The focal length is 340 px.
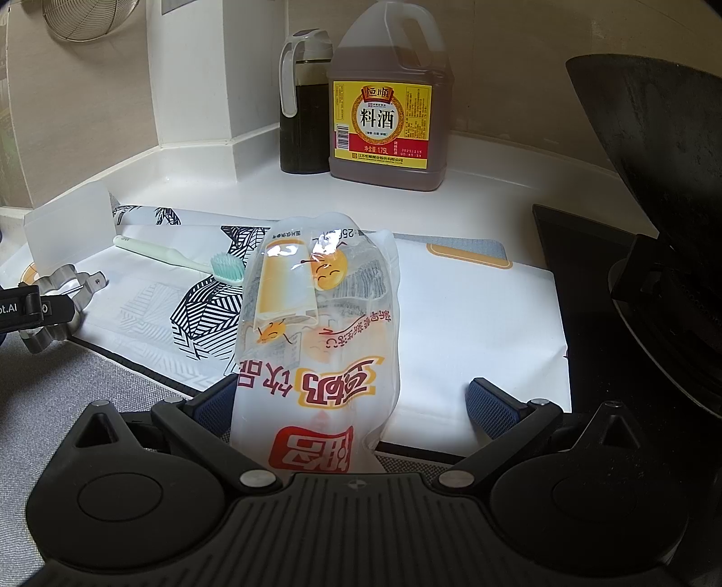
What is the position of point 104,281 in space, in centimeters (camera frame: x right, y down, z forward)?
(-20.5, -1.6, 21.5)

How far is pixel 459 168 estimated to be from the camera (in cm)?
43.7

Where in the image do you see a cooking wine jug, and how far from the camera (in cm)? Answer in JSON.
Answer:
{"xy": [388, 104], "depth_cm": 31.7}

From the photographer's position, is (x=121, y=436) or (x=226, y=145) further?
(x=226, y=145)

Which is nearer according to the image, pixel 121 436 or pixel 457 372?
pixel 121 436

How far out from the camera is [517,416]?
89mm

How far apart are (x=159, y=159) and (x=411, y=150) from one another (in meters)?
0.360

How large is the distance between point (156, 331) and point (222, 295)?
0.160ft

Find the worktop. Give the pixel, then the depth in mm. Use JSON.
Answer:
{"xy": [488, 190], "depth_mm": 389}

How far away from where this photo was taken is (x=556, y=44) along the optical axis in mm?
292

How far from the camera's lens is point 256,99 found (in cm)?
38.8

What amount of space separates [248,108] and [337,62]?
14.0cm

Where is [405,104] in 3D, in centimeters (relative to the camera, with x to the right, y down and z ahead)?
(4.7, -20.6, 31.2)

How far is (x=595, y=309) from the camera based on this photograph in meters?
0.204

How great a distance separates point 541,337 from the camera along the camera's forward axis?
0.161 m

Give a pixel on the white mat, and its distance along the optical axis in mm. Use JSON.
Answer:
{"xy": [474, 325], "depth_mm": 170}

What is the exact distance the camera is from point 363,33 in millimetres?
289

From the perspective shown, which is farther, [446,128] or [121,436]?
[446,128]

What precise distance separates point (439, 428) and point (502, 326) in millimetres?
71

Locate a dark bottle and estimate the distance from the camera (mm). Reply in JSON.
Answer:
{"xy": [305, 109], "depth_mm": 363}

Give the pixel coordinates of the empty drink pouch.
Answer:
(316, 325)

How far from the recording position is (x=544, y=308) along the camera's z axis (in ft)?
0.586
